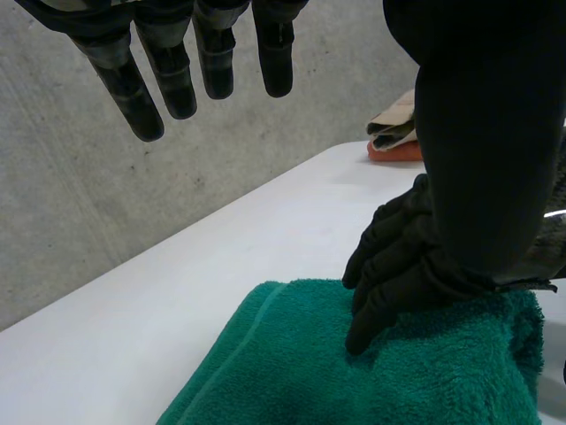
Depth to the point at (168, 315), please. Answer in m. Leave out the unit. 0.409
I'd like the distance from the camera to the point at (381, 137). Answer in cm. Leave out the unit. 64.8
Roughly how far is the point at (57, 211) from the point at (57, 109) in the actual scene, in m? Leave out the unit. 0.167
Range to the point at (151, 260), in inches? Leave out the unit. 23.8
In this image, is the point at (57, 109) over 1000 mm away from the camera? No
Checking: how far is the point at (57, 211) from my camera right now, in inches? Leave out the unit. 22.6
